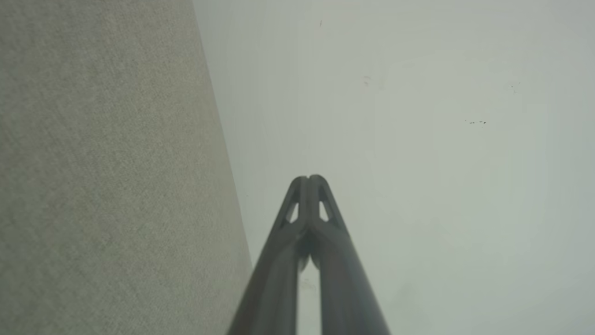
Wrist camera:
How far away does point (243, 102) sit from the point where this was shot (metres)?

About 0.597 m from the camera.

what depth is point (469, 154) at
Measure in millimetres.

About 631 mm.

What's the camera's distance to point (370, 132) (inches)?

24.2 in.

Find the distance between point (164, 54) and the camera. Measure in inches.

About 10.0 in.

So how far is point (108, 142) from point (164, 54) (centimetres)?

Approximately 10.4 cm.

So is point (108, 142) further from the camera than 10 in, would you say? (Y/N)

N.

